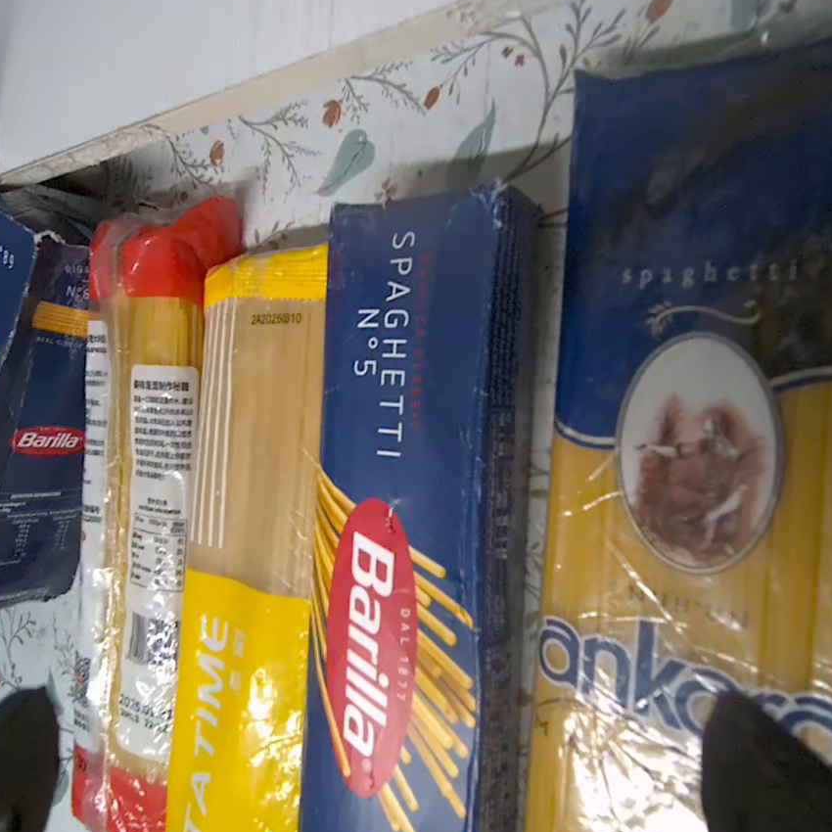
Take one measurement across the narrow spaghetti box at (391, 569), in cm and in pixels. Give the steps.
Real span ≈ 6.6 cm
Edge pixels: (316, 566), (521, 576)
Span in pixels = √((521 - 316)² + (576 - 566)²) = 205 px
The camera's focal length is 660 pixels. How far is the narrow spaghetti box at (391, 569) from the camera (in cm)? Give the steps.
Distance = focal length × real span / span in pixels = 660 × 6.6 / 205 = 21.2 cm
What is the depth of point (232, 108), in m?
0.245
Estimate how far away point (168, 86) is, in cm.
25.1
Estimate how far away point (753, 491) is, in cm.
15.9
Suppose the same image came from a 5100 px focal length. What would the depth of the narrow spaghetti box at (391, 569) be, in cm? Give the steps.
Distance = focal length × real span / span in pixels = 5100 × 6.6 / 205 = 164.2 cm
